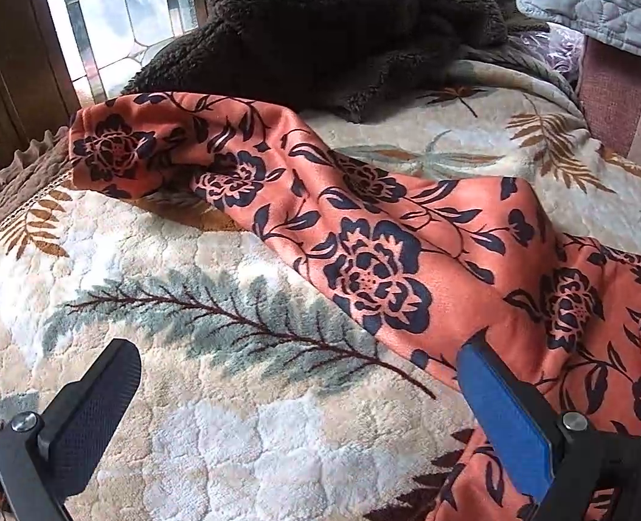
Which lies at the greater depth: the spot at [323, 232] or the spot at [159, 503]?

the spot at [323, 232]

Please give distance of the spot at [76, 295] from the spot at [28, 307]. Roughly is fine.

5 centimetres

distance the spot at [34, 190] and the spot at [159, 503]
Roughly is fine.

33 centimetres

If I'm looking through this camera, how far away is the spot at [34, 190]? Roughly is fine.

30 centimetres

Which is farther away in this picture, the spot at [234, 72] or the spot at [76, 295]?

the spot at [234, 72]

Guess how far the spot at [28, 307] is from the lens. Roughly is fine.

21 centimetres

